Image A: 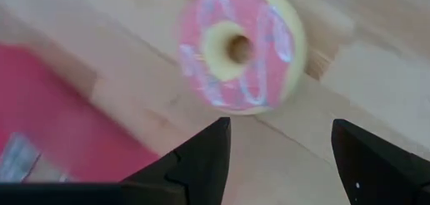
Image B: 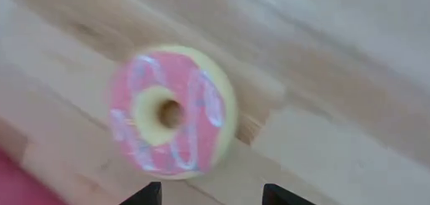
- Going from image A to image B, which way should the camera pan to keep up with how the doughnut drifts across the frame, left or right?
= left
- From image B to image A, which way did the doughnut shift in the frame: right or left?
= right
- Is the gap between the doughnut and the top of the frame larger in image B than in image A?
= yes
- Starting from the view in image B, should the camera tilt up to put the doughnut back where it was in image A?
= no
